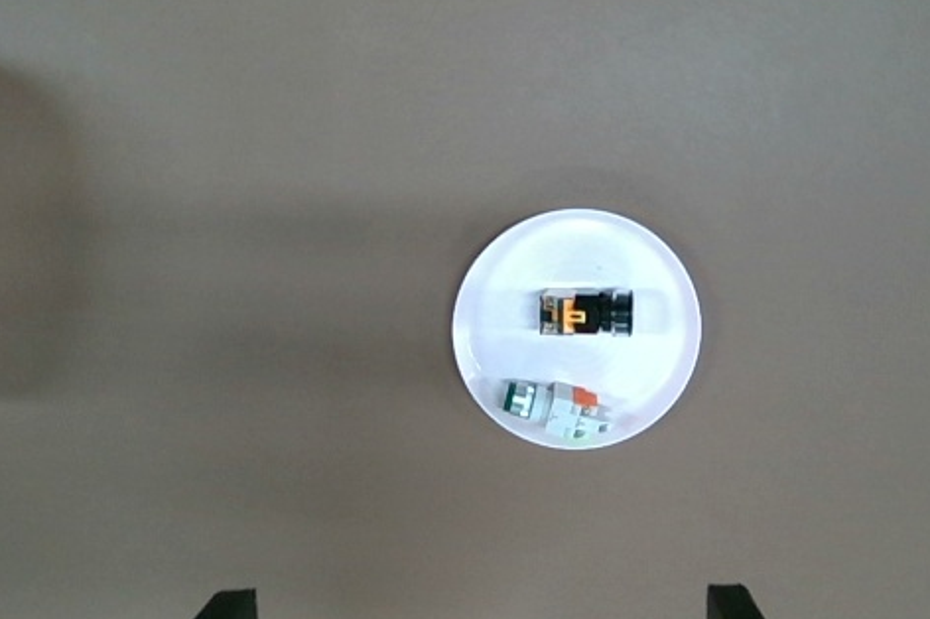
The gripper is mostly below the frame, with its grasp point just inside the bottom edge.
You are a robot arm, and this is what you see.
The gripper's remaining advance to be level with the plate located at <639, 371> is 42.5 centimeters.
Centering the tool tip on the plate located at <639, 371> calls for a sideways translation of 9.7 centimeters to the right.
